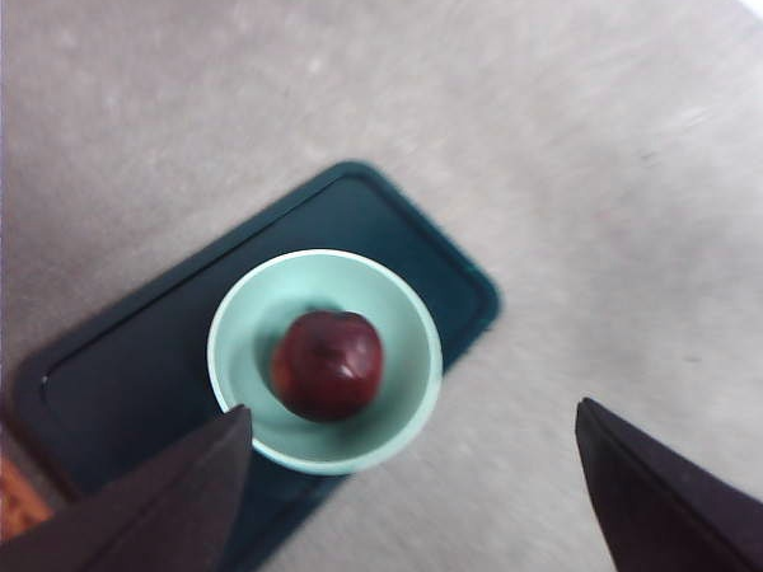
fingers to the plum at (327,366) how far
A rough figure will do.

approximately 7 in

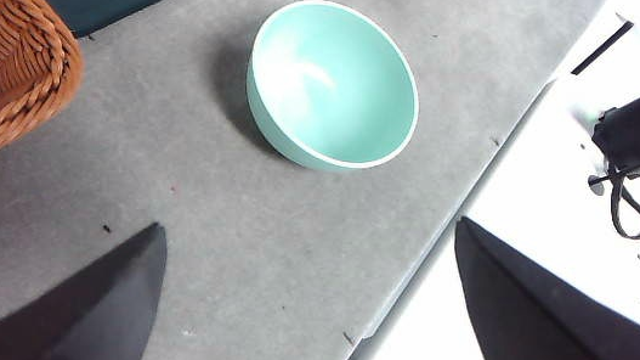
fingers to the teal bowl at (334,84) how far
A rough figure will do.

approximately 12 in

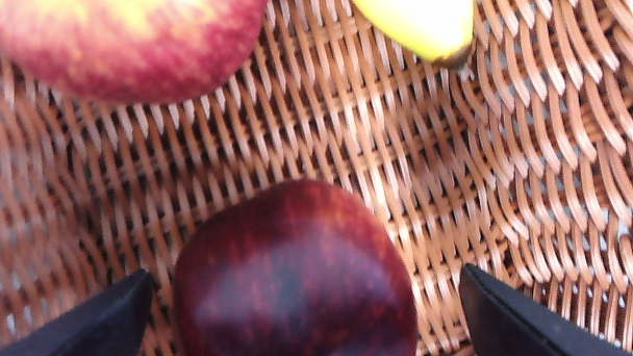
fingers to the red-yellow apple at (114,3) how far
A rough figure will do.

approximately 3 in

